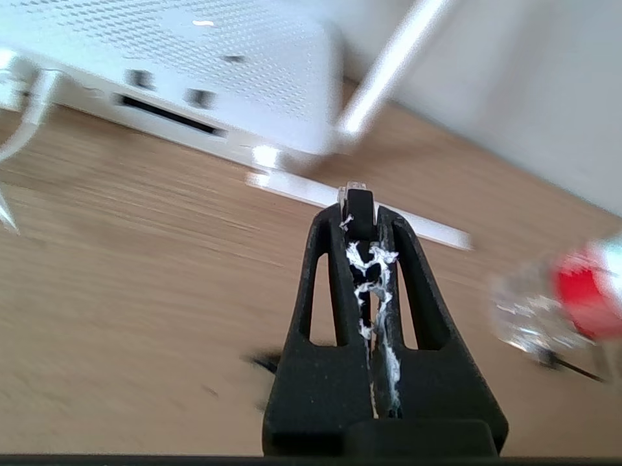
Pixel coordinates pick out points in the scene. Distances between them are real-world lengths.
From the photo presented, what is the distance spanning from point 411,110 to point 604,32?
158 mm

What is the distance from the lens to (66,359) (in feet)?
0.625

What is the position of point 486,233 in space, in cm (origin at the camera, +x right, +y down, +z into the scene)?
(14.9, 0.0, 35.4)

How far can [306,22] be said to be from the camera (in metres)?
0.295

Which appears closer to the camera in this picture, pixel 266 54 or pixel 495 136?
pixel 266 54

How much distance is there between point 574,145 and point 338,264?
1.432ft

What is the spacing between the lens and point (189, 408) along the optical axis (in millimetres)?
204

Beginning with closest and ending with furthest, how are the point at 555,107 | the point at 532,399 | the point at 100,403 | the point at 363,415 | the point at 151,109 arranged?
1. the point at 363,415
2. the point at 100,403
3. the point at 151,109
4. the point at 532,399
5. the point at 555,107

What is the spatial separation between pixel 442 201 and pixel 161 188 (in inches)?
8.71

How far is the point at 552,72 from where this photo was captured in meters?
0.355

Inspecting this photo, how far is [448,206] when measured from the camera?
347mm

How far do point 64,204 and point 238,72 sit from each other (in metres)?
0.119

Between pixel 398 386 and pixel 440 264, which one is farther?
pixel 440 264

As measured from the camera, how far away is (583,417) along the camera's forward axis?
1.034 ft

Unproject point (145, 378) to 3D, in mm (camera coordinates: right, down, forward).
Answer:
(-79, 70, 201)

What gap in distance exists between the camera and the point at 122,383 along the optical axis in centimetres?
19.7

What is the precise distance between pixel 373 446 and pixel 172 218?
0.202 meters

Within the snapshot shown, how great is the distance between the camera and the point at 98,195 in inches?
8.80

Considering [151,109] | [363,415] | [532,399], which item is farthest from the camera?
[532,399]

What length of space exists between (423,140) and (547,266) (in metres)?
0.148

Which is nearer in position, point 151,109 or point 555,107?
point 151,109

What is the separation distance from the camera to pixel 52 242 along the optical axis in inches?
8.09

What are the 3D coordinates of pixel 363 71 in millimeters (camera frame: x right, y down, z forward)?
(44, -135, 352)
